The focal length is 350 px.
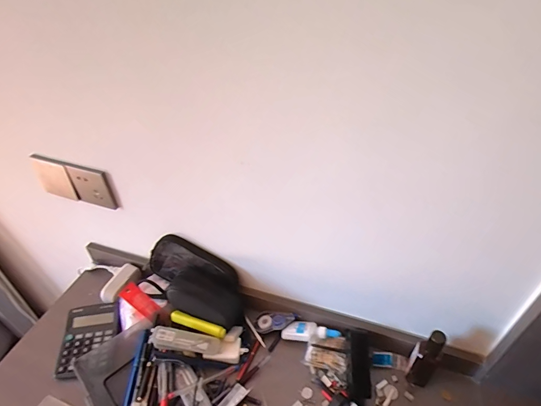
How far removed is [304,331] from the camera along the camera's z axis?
65.1 centimetres

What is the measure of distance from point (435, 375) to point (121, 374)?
1.813 feet

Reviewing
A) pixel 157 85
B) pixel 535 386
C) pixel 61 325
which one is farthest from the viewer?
pixel 61 325

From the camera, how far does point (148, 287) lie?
0.708m

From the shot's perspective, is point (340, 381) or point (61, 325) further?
point (61, 325)

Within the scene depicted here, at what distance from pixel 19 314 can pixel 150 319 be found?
795 mm

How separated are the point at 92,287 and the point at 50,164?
0.289 metres

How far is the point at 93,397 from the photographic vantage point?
0.591m

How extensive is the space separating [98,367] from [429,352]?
1.882 feet

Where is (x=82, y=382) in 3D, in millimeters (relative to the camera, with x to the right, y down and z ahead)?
(-336, 321, 619)

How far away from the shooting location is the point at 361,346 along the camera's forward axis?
597mm

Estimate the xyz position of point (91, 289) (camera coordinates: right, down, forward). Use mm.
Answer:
(-400, 195, 775)

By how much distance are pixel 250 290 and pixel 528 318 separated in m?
0.450

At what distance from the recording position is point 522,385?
0.559 m

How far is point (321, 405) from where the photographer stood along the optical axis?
585mm

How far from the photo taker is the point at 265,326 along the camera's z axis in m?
0.677

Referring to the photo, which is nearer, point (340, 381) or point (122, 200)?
point (340, 381)

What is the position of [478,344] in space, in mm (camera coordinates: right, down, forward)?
(348, 236, 580)

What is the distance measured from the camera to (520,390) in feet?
1.836

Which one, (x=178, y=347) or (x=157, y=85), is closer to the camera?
(x=157, y=85)

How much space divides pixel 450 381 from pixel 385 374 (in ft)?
0.359

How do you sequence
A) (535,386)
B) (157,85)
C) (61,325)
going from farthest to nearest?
(61,325) → (535,386) → (157,85)

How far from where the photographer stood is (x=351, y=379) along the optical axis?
1.942 feet
